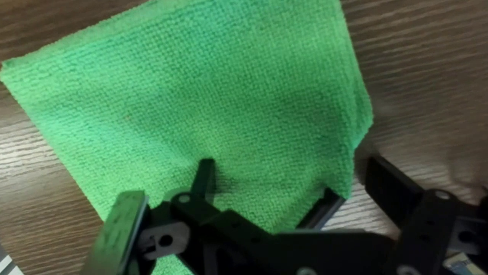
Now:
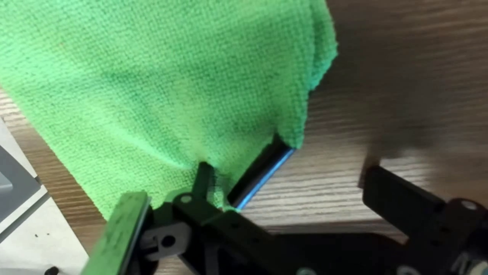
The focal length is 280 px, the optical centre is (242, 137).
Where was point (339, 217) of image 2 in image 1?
hidden
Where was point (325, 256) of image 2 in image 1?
on the gripper
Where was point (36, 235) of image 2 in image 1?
out of view
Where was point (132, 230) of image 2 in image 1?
on the gripper
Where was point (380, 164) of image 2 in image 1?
moved
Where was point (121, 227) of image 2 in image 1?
on the gripper
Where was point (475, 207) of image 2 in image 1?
on the gripper
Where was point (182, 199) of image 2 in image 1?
on the gripper
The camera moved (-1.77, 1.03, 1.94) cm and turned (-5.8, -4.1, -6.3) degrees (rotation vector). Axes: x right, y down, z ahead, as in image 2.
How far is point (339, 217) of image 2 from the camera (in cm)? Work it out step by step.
Match in image 1: hidden, so can't triangulate
Depth ≈ 16.8 cm
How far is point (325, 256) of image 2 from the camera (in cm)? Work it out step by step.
Match in image 1: it moves with the camera, so can't triangulate
Depth ≈ 8.4 cm
